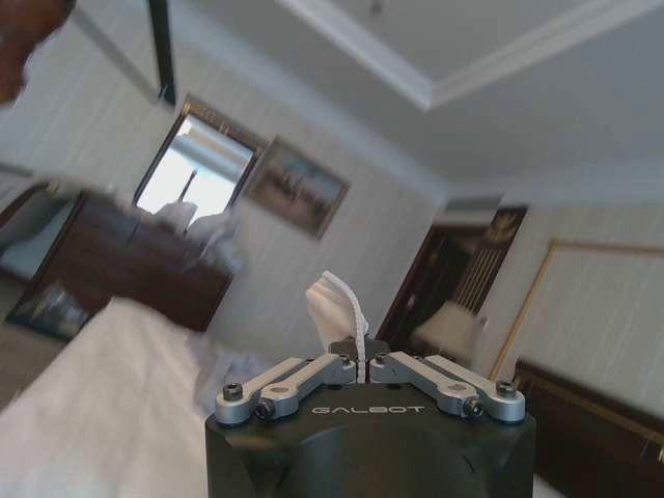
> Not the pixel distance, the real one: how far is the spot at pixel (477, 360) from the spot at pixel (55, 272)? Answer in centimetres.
Looks like 286.6 centimetres.
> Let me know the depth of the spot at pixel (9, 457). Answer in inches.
22.1 inches.
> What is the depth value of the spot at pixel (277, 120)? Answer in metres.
3.573 metres or so.
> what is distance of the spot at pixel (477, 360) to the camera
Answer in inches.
I'd say 109.4 inches.
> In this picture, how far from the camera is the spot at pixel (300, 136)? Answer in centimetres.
It's 365.3 centimetres away.
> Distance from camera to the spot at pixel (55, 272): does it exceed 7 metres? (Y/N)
N
